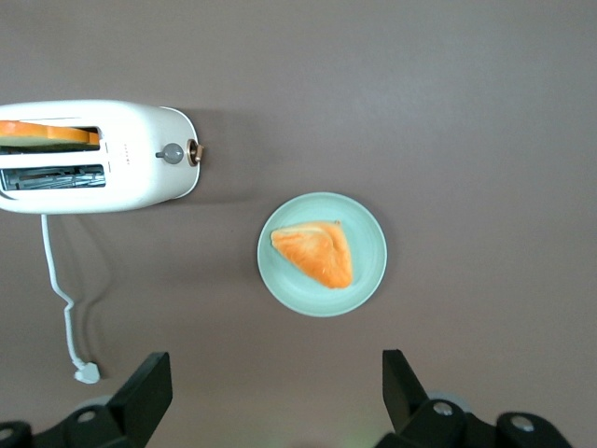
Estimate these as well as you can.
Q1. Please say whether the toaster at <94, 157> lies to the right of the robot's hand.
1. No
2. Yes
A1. 1

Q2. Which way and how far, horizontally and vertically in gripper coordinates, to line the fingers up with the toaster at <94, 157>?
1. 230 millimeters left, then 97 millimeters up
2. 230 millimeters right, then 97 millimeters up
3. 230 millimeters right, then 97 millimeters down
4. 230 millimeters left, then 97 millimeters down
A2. 1

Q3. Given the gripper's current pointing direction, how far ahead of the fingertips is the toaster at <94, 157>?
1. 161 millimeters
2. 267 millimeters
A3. 2

